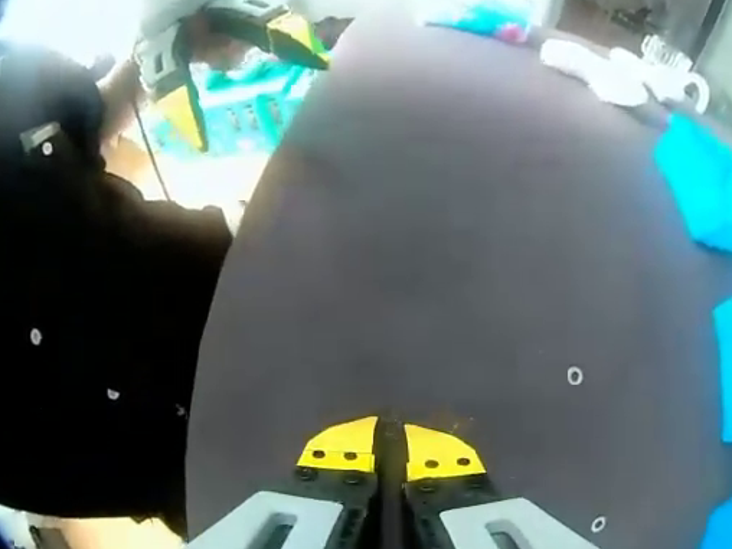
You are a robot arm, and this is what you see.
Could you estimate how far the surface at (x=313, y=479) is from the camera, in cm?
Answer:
6.5cm
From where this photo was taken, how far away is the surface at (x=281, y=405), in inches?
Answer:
5.2in
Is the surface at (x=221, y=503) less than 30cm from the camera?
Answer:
yes
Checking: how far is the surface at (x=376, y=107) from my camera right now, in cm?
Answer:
21.6cm
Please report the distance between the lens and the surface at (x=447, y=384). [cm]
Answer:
13.0cm
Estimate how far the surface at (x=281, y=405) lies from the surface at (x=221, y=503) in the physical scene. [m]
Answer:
0.070m
